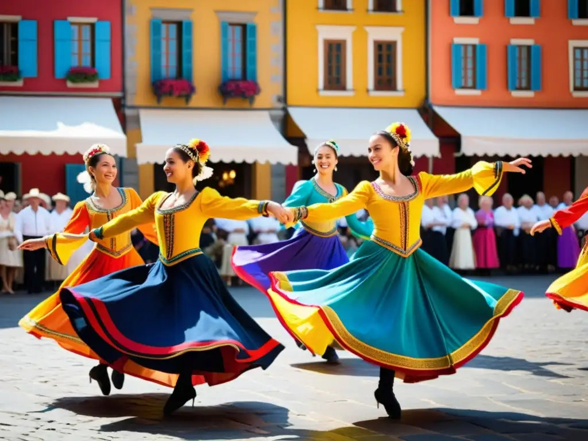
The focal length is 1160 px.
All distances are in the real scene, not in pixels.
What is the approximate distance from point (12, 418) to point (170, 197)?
6.12 feet

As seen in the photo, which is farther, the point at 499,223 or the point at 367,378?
the point at 499,223

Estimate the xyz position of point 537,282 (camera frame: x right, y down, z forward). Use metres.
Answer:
(4.38, 1.11, 20.77)

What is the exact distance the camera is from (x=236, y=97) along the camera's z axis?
27.9 m

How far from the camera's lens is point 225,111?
90.7 feet

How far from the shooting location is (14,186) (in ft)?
88.1

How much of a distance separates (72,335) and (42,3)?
19.8m

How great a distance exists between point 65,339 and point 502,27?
76.5ft

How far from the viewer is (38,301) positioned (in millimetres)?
17062

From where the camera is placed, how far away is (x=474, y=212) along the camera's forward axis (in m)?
23.6

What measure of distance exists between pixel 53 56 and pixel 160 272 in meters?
19.9

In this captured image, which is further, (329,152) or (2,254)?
(2,254)

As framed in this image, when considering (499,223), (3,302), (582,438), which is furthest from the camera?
(499,223)

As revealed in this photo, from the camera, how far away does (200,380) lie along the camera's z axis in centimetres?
798

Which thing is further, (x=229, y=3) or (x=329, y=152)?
(x=229, y=3)

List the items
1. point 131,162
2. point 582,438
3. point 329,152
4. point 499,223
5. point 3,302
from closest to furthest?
point 582,438, point 329,152, point 3,302, point 499,223, point 131,162

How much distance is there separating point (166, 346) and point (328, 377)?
2.44 m

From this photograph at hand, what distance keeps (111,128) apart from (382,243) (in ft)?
56.5

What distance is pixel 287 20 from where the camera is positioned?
2861 centimetres

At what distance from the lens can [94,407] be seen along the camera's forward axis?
799 centimetres

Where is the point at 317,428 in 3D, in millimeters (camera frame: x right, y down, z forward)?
(144, 1288, 7148)

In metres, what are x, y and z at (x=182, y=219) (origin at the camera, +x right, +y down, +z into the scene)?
(-0.77, -0.01, 7.93)

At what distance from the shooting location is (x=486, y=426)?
23.6 ft
